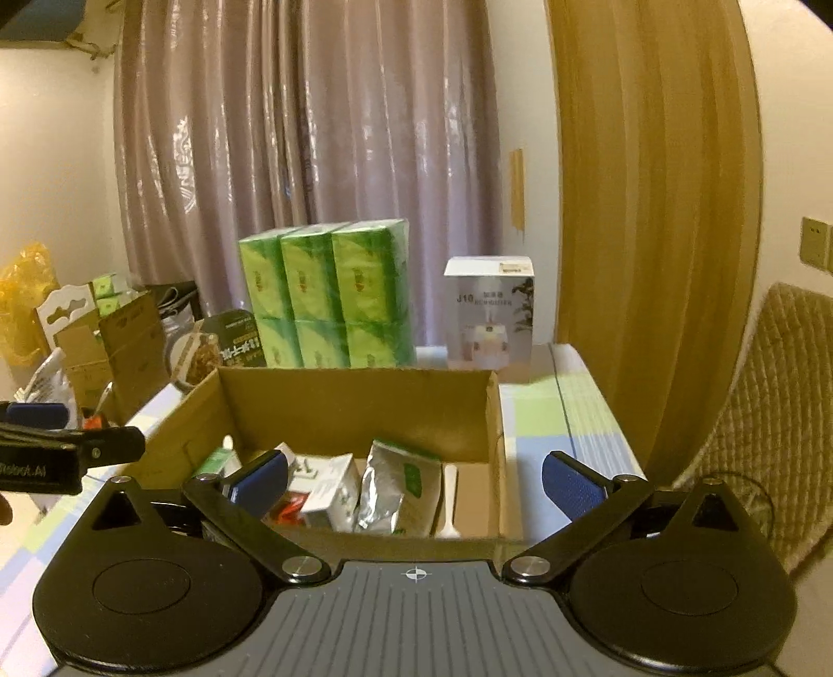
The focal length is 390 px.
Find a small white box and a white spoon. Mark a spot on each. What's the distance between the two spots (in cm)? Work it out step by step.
Small white box: pixel (490, 292), depth ~ 55.5 cm
White spoon: pixel (449, 473), depth ~ 43.3 cm
Gap in the image plane ~ 23.8 cm
Depth gap = 55.5 - 43.3 = 12.2 cm
Distance = sqrt(gap in the image plane**2 + depth gap**2) = sqrt(23.8**2 + 12.2**2) = 26.7 cm
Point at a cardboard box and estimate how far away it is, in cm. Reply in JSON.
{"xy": [120, 349], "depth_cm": 102.5}
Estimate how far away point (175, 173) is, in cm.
138.2
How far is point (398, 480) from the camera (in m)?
0.381
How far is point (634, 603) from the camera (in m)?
0.042
